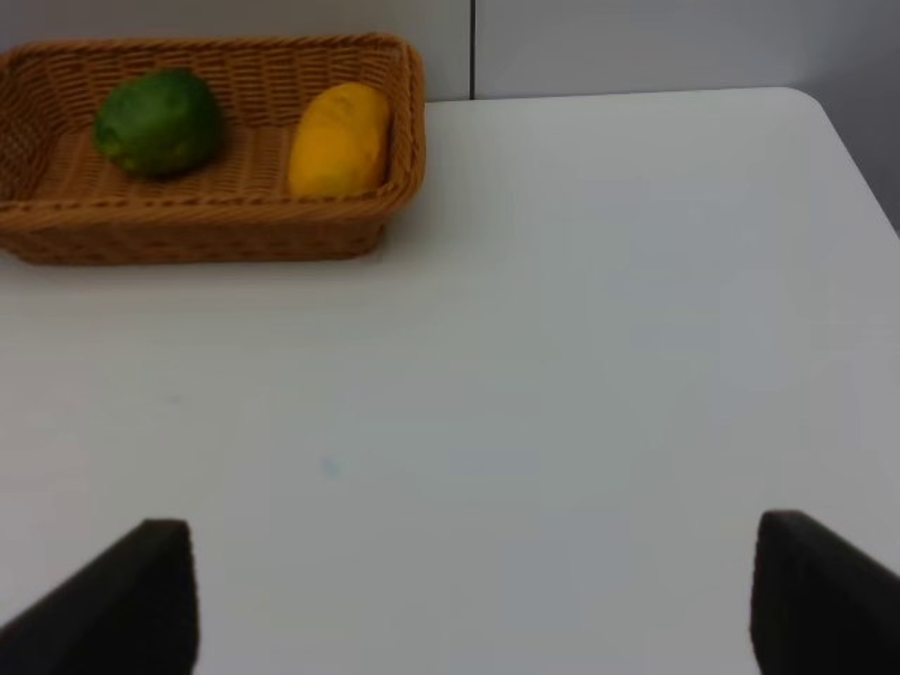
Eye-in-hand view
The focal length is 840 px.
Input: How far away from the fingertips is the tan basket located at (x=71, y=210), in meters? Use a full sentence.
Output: Measured from the fingertips, the tan basket located at (x=71, y=210) is 0.429 m away.
